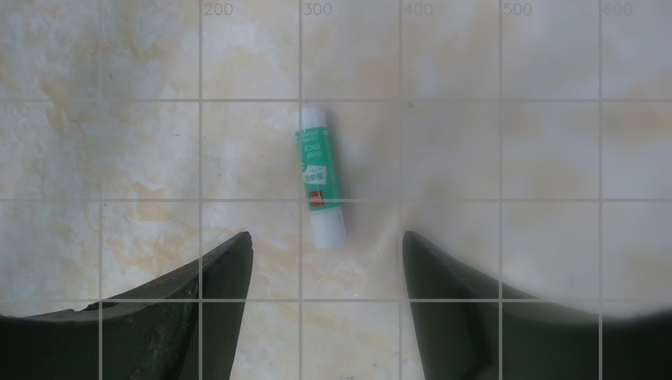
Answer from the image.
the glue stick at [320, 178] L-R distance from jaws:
Left by 0.5 cm.
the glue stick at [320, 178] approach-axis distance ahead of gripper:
5.3 cm.
